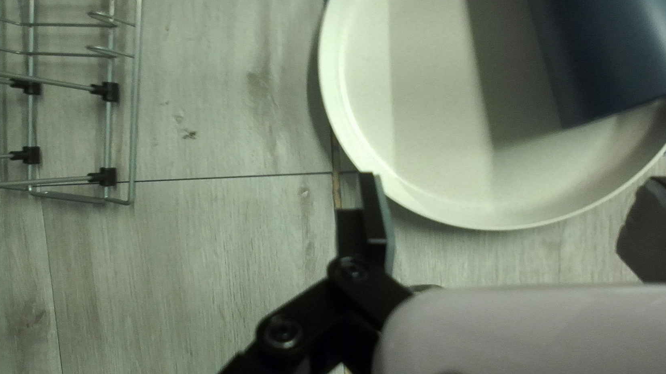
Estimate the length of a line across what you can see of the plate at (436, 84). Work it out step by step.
Actual span ≈ 25.1 cm
Opposite edges: (328, 5), (617, 192)
Span in the image = √((617 − 328)² + (192 − 5)²) = 344 px
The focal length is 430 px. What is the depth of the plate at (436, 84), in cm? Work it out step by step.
Distance = focal length × actual span ÷ span in the image = 430 × 25.1 ÷ 344 = 31.4 cm
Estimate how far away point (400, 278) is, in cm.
35.6
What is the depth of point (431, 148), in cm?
34.1
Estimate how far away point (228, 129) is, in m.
0.383
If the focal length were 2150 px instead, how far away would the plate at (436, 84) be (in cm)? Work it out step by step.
Distance = focal length × actual span ÷ span in the image = 2150 × 25.1 ÷ 344 = 156.9 cm
